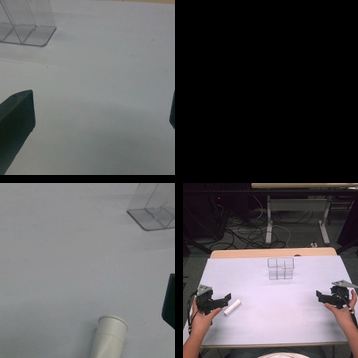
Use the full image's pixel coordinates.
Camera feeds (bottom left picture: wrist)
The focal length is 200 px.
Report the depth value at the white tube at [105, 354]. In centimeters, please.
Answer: 15.2 centimeters
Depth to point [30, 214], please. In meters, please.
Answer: 0.282 meters
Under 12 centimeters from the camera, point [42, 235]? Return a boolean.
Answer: False
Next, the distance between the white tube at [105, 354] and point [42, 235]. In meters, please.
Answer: 0.172 meters
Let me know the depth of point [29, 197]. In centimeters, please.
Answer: 31.1 centimeters
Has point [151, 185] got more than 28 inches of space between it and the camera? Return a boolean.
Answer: False
